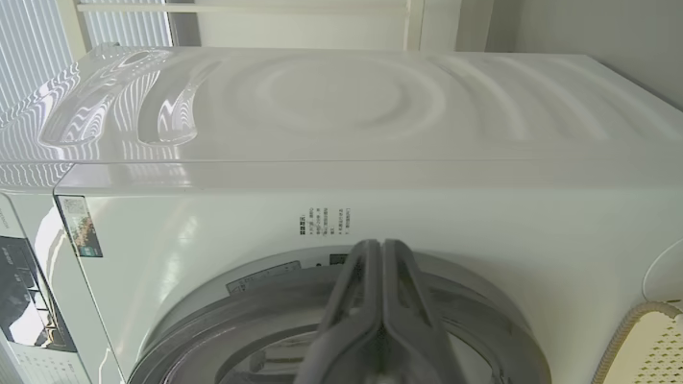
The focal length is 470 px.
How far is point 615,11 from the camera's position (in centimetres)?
80.2

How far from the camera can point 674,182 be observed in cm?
46.4

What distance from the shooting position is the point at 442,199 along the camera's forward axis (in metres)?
0.452

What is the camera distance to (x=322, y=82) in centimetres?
69.4

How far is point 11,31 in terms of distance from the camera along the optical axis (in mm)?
1532

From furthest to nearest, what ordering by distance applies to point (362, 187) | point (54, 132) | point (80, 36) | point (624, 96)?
1. point (80, 36)
2. point (624, 96)
3. point (54, 132)
4. point (362, 187)

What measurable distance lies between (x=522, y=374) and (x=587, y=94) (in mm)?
413

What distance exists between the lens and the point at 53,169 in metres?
0.482

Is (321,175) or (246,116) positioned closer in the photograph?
(321,175)

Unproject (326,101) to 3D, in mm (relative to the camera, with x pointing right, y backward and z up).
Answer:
(-21, -633, 120)

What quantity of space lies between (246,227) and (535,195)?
0.926 feet

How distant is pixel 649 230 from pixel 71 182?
590mm

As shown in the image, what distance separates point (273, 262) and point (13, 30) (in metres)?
1.540

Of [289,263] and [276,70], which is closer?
[289,263]

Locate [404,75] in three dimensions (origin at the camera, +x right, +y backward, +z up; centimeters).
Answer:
(9.6, -73.2, 17.9)

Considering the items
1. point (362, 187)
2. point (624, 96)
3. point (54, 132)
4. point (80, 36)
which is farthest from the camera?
point (80, 36)

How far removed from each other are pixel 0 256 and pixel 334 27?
1.206 metres

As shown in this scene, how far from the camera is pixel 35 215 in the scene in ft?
1.552

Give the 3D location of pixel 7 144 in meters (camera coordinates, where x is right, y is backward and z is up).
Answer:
(-0.356, -0.521, 0.050)

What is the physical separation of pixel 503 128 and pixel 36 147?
1.710 ft

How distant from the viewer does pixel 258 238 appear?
46.3 centimetres

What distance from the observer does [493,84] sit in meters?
0.711

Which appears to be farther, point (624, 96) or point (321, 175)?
point (624, 96)
